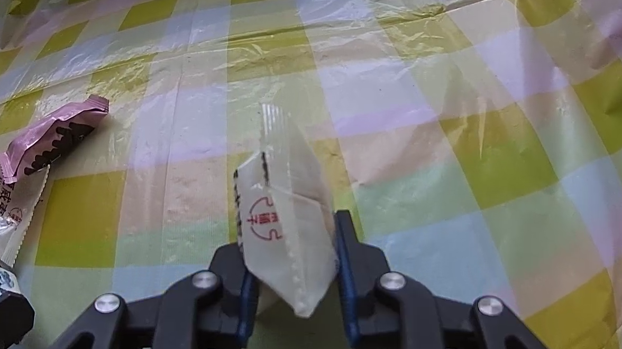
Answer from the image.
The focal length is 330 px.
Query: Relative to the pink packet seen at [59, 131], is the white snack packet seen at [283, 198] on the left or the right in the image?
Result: right
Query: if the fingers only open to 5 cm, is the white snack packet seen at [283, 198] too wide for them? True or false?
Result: false
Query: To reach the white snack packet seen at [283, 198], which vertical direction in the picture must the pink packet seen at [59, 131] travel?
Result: down
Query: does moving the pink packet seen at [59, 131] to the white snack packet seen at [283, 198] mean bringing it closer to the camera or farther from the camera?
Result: closer
